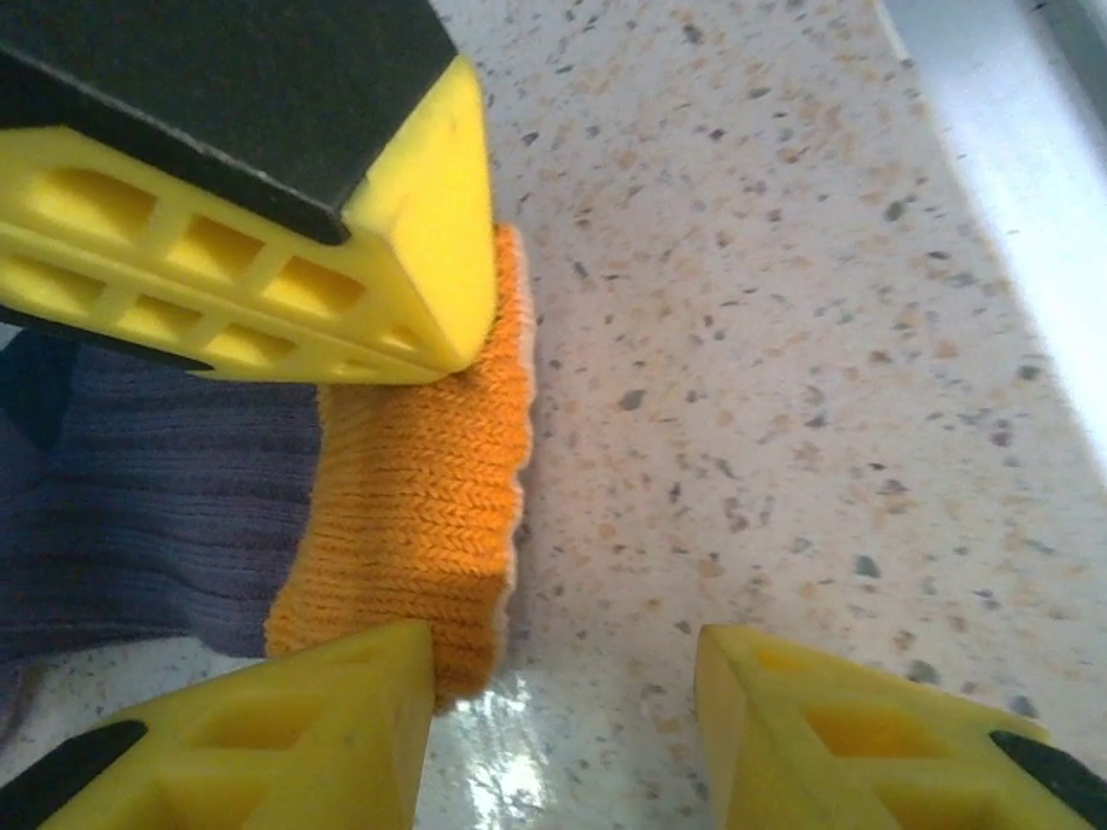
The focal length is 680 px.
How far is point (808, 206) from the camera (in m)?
0.117
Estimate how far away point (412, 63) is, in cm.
7.9
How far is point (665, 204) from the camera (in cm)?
12.8
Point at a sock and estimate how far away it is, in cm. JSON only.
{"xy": [417, 502], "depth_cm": 10.5}
